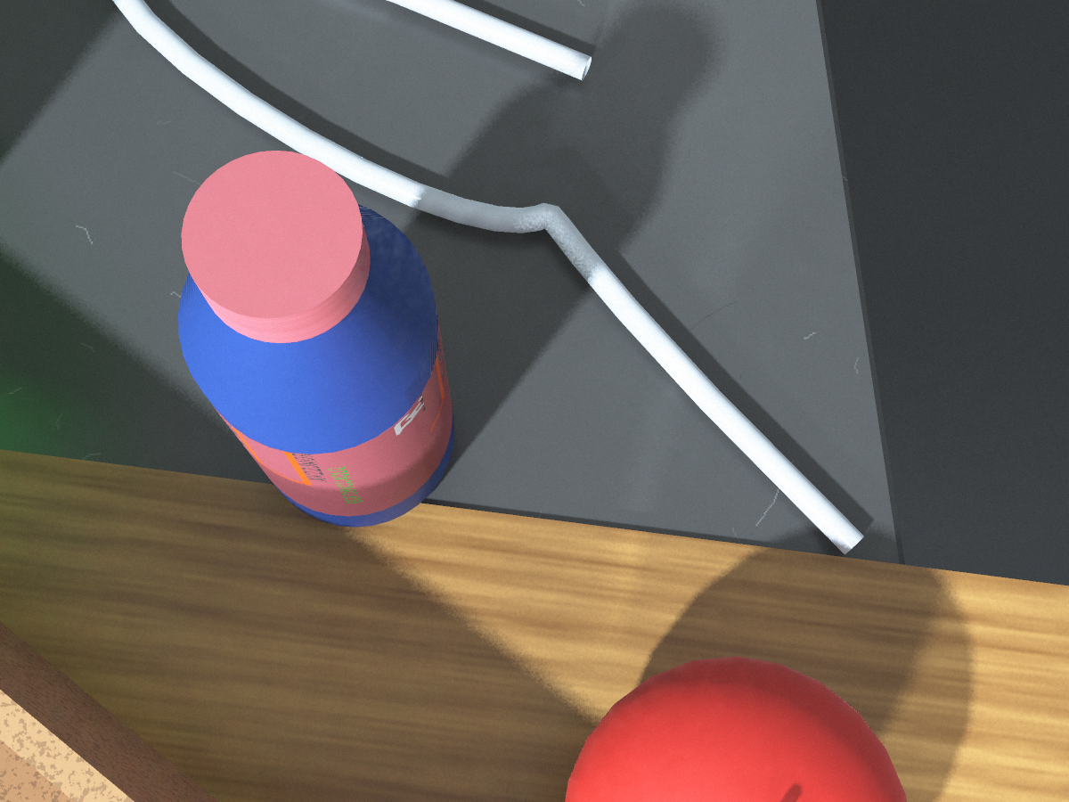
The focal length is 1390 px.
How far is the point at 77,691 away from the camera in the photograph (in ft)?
1.087

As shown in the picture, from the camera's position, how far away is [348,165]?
14.64 inches

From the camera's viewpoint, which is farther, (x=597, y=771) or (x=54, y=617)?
(x=54, y=617)

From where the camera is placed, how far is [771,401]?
1.198 feet

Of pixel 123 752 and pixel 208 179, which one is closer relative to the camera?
pixel 208 179

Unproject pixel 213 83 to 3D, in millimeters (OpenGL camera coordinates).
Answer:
(-87, 86, -378)

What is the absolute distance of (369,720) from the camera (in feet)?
1.113

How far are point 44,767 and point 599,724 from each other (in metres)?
0.113

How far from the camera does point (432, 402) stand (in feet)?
0.970

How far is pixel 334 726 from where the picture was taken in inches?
13.34

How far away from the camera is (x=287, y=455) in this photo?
280 mm

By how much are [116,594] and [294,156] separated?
157 mm

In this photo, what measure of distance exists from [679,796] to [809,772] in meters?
0.026

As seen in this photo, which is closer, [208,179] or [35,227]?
[208,179]

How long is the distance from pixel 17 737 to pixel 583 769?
0.113 metres

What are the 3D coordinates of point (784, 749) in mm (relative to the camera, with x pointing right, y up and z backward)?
(49, -69, -275)

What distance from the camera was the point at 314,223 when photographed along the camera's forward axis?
9.13 inches
